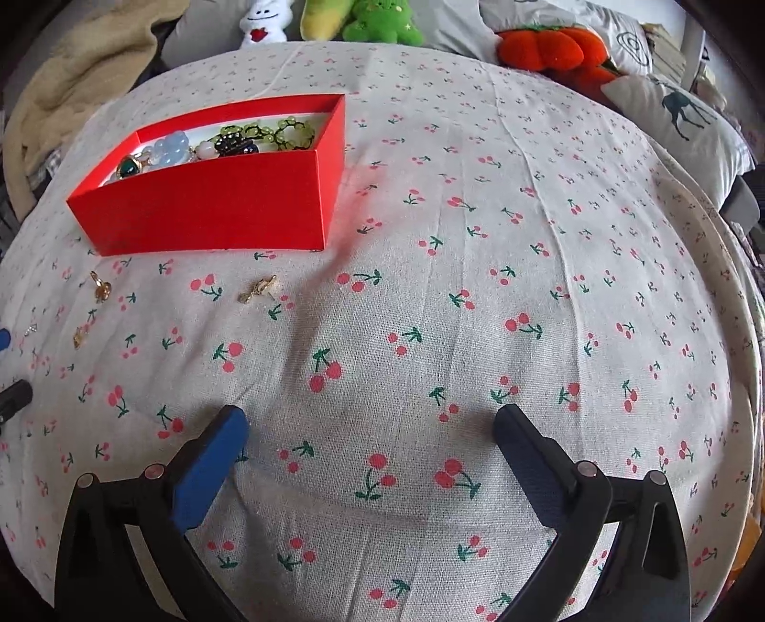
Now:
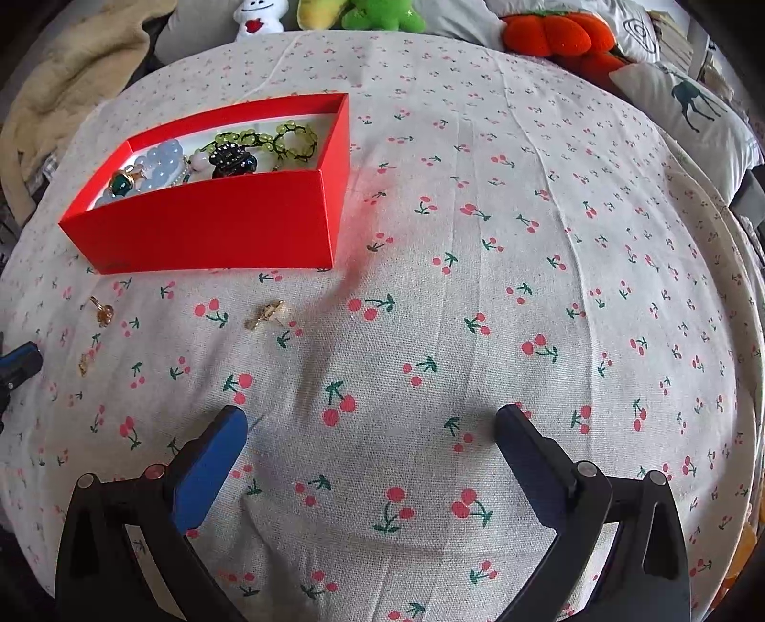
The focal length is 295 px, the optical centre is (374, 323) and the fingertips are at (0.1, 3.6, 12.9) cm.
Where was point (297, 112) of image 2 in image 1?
[297, 110]
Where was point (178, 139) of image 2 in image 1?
[184, 131]
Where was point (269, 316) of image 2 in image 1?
[261, 290]
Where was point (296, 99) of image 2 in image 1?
[296, 98]
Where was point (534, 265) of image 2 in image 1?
[518, 251]
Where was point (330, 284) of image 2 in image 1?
[321, 262]
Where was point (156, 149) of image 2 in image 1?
[163, 141]
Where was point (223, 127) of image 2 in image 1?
[227, 123]
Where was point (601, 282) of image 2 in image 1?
[585, 269]
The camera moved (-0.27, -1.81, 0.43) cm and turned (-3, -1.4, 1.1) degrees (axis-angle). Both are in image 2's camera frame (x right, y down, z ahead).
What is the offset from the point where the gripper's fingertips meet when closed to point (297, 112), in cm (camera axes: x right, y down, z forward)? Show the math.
Same point in image 1: (297, 110)
Lens distortion: too large to triangulate
Depth by eye ≈ 14.2 cm
Right of the camera ≈ -4.7 cm
Down from the camera ≈ -12.9 cm
From the fingertips = (right, down, depth) − fingertips = (-4.7, -12.9, 14.2) − (0.1, 3.6, 12.9) = (-4.8, -16.5, 1.3) cm
Between the fingers? no
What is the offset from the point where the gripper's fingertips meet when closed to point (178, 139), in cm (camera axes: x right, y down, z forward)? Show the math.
Same point in image 1: (184, 131)
Lens distortion: too large to triangulate
Depth by eye ≈ 14.3 cm
Right of the camera ≈ -13.9 cm
Down from the camera ≈ -13.0 cm
From the fingertips = (right, down, depth) − fingertips = (-13.9, -13.0, 14.3) − (0.1, 3.6, 12.9) = (-14.0, -16.6, 1.4) cm
Between the fingers? no
